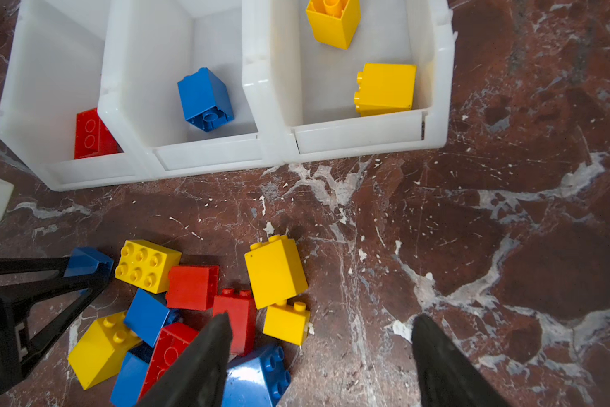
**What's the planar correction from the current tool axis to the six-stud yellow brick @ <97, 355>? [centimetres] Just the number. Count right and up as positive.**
[-17.7, -14.2]

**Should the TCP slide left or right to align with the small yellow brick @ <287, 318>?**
left

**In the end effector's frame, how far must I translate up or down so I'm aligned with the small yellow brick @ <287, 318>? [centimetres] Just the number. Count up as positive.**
-10.4

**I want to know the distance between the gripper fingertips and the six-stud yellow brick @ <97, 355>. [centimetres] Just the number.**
24.1

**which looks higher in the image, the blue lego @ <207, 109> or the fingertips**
the blue lego @ <207, 109>

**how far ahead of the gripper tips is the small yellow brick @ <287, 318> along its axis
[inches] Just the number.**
3.2

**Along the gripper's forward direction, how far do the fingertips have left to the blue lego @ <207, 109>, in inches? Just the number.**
7.1

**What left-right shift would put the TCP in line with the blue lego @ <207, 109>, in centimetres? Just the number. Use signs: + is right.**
-9.3

